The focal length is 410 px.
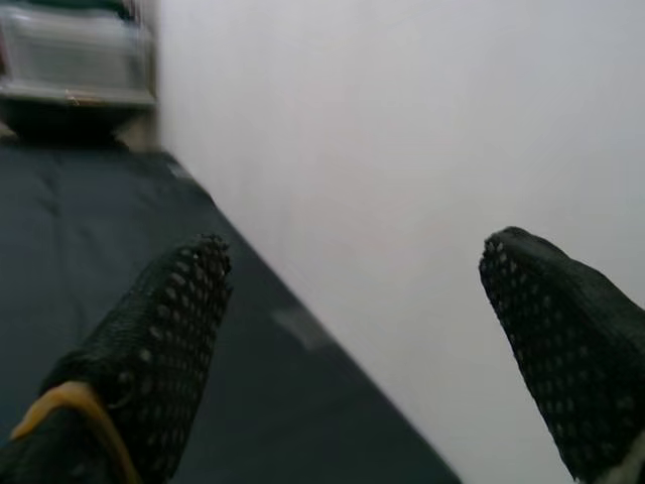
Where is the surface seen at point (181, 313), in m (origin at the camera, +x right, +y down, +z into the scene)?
(-0.024, 0.013, 0.072)

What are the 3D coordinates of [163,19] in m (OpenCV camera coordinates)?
(-0.312, -0.434, 0.813)

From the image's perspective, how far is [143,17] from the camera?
0.88 m

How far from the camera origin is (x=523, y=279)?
0.08 metres

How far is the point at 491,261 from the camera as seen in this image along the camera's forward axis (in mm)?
94

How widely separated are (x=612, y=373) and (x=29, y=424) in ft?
0.26

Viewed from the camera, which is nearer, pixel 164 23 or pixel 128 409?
pixel 128 409

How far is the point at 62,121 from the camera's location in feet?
2.83

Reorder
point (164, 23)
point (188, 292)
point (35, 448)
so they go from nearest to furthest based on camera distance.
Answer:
point (35, 448)
point (188, 292)
point (164, 23)

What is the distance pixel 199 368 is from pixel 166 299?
0.02 metres

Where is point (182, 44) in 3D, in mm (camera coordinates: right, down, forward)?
(-243, -341, 723)

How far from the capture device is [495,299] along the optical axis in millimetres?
93

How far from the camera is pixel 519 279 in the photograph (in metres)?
0.08

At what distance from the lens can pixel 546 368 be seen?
7.5 cm

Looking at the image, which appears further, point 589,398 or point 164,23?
point 164,23

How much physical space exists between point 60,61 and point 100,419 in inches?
38.60

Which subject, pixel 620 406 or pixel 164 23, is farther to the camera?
pixel 164 23

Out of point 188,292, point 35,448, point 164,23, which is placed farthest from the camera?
point 164,23

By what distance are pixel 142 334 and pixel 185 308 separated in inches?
0.47

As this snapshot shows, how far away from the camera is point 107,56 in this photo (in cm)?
84.9

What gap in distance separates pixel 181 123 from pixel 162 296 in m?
0.76

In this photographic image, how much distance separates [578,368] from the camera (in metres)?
0.07
